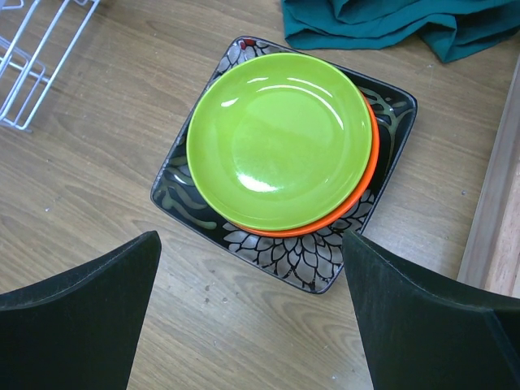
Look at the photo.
Q: Nudging the orange plate located at 349,202 so it sits further from the image's vertical centre line means moving it which way, right or left?
A: Right.
Q: Suppose the arm on whichever side of the frame is closer handles the orange plate located at 349,202. Is that the right-side arm?
A: Yes.
